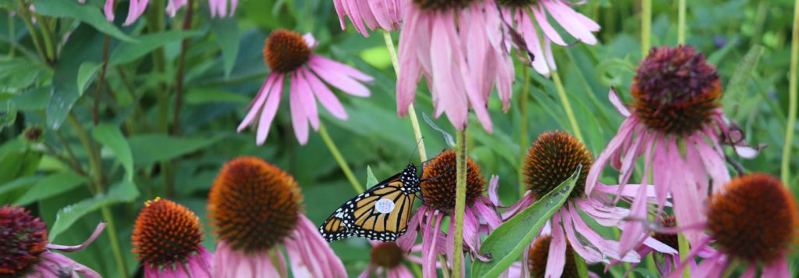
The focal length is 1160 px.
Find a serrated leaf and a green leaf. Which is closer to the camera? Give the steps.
Serrated leaf: pixel (165, 147), depth: about 81.0 cm
Green leaf: pixel (68, 73), depth: about 72.6 cm
Depths: 72.6 < 81.0
Closer to the camera: green leaf
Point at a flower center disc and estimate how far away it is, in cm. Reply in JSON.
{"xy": [253, 204], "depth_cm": 43.2}
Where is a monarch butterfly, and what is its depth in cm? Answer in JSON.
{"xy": [376, 210], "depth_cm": 54.5}
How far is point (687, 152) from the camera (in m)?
0.441
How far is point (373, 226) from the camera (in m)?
0.549
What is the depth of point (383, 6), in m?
0.507
